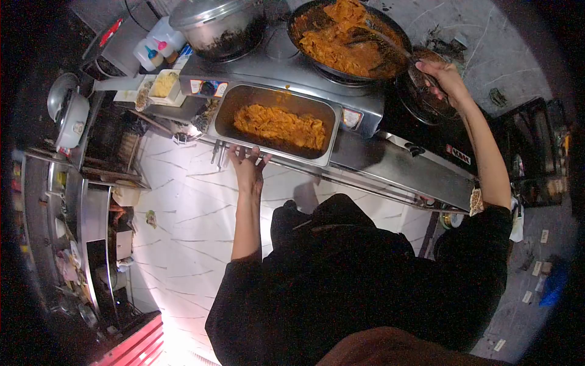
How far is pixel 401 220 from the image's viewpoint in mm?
1480

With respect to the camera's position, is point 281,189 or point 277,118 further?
point 281,189

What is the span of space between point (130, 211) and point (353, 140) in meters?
2.35

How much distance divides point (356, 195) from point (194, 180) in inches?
53.00

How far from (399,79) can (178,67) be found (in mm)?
937

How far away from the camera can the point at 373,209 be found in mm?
1657

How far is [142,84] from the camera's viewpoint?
0.63 meters

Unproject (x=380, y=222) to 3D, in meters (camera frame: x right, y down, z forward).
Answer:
(0.795, 0.423, 1.641)

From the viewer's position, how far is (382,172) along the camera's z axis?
1.970 feet

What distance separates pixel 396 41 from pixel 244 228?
75.1cm

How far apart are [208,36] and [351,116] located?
486mm

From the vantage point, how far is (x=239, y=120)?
516 millimetres

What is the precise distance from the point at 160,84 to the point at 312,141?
27.83 inches

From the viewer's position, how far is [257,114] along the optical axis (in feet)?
1.76

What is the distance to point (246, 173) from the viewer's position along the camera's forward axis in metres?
0.38

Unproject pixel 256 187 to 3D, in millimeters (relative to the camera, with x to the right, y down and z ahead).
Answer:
(-89, 20, 397)

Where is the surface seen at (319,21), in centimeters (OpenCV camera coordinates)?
(7.1, -52.1, 45.5)

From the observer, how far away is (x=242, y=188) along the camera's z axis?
37.7 centimetres

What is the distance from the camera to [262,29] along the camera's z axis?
0.51 m

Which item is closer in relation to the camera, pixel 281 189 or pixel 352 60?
pixel 352 60
